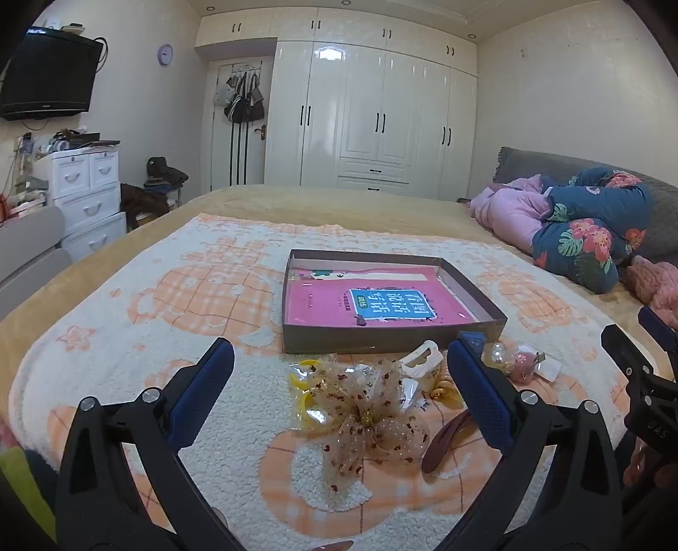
Q: how far away is the spot at (210, 148) from the camera in this shot
No need to be exact. Reply in plain English.
A: Close to 2.9 meters.
Q: How far back from the lens is the shallow brown box @ (394, 337)? No need to be exact. Reply in plain English.
A: About 0.3 meters from the camera.
Q: How far into the scene is the spot at (187, 285), counting from the camera? No need to be exact. Reply in plain English.
A: About 0.4 meters.
Q: What's the depth to the spot at (393, 68)? No need to be exact. Reply in plain English.
A: Depth: 2.2 meters.
Q: Depth-wise, which is further back, the spot at (348, 132) or the dark red hair clip @ (445, 445)? Reply in plain English.
A: The spot at (348, 132) lies farther out.
Q: Let me know the depth of the spot at (259, 89). No need to be exact. Reply in plain English.
A: Its depth is about 2.6 meters.
Q: Based on this photo, what's the distance between the dark red hair clip @ (445, 445) and the spot at (259, 89)? No need to be exact. Reply in plain English.
A: Straight line: 3.5 meters.
Q: Is the spot at (254, 93) less than 4 meters away from where the picture was taken?
A: Yep.
